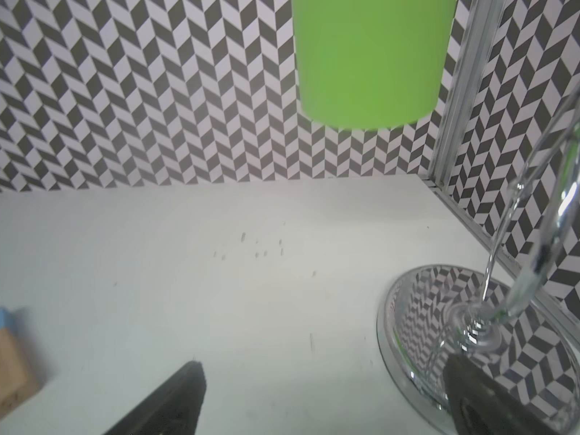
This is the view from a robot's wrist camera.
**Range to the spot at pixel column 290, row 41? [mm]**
381 mm.

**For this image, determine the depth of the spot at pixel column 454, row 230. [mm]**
342 mm.

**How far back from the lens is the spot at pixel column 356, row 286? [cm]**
25.6 cm.

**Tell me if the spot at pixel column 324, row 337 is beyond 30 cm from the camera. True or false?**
False.

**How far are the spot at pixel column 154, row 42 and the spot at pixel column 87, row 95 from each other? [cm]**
14.3 cm.

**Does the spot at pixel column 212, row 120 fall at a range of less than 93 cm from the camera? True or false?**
True.

